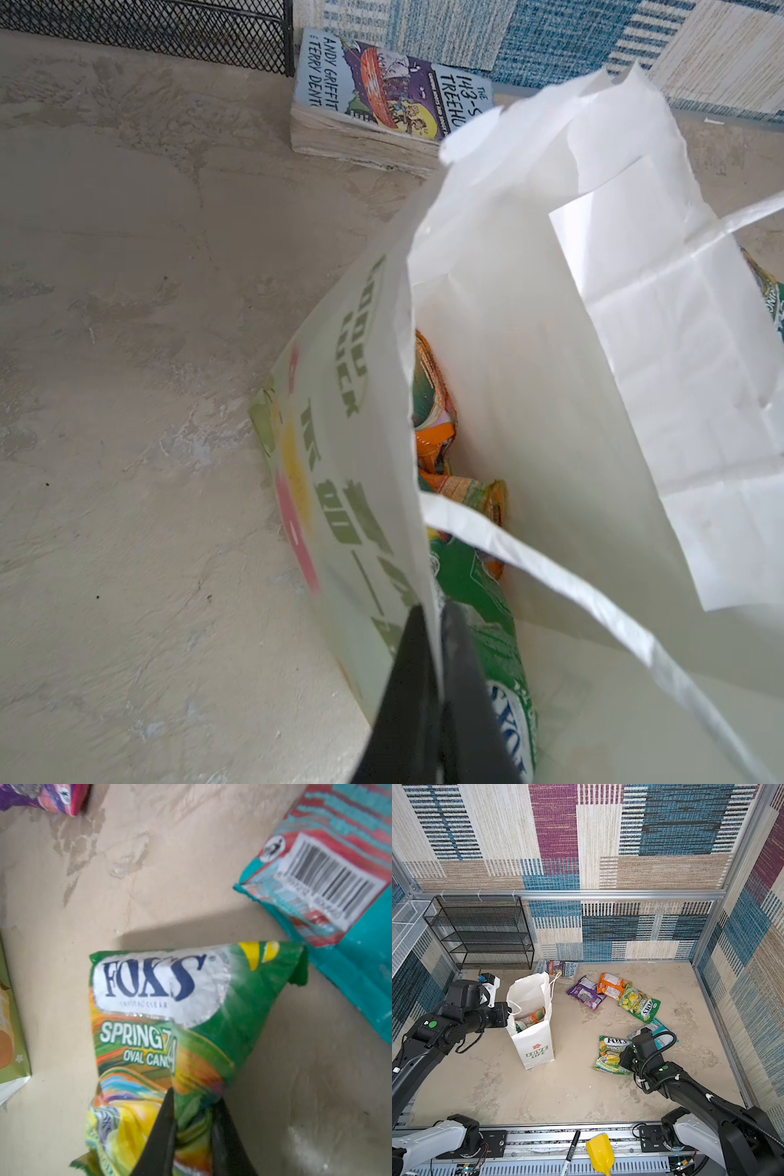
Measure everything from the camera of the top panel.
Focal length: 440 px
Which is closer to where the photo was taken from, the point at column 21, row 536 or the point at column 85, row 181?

the point at column 21, row 536

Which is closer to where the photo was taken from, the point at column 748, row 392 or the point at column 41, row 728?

the point at column 748, row 392

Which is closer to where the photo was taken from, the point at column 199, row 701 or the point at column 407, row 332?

the point at column 407, row 332

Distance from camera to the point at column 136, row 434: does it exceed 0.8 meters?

no

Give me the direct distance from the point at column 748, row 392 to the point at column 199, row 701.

0.343 meters

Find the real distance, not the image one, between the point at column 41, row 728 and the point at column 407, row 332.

0.341 meters

